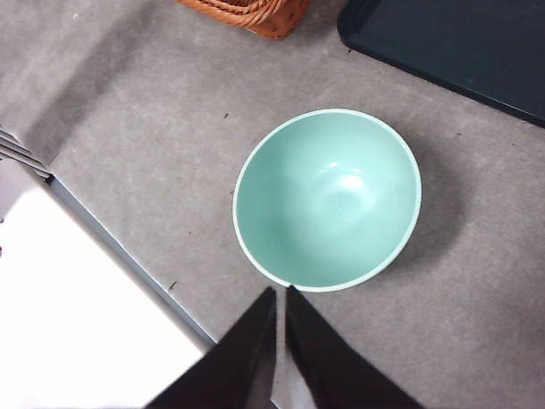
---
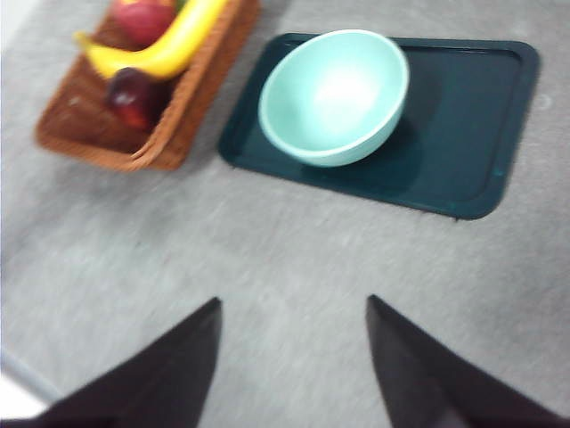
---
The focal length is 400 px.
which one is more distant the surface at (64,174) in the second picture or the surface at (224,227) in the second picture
It would be the surface at (64,174) in the second picture.
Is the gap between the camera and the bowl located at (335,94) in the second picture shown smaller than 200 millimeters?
no
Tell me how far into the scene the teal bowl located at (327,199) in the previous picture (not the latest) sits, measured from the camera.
301 millimeters or so.
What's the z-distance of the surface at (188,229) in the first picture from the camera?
About 349 millimeters from the camera.
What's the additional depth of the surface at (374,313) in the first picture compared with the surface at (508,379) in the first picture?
It's 40 millimeters deeper.
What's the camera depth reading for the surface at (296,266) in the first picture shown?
Looks like 260 millimeters.
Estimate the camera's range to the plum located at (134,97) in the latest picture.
399 millimeters.
